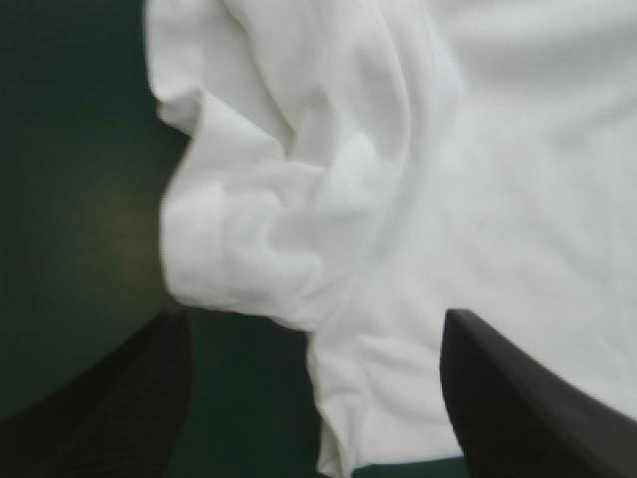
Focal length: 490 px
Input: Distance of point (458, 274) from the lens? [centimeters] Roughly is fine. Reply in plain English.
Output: 24 cm, roughly.
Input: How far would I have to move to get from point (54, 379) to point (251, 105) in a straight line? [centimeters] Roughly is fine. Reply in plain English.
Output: That's roughly 17 cm.
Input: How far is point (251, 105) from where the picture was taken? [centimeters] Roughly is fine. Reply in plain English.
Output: 23 cm, roughly.
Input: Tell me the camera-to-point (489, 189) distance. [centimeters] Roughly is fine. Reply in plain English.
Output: Roughly 23 cm from the viewpoint.
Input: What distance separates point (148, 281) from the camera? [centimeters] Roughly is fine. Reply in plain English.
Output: Roughly 24 cm.
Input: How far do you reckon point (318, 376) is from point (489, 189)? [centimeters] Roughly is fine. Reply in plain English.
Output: Approximately 12 cm.
